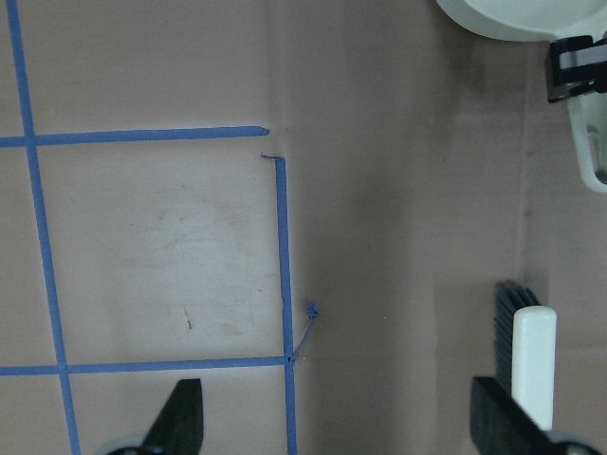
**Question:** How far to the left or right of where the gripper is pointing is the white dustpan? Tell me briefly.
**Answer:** Around 145 mm to the right.

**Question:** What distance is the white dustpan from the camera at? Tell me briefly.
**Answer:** I'd say 372 mm.

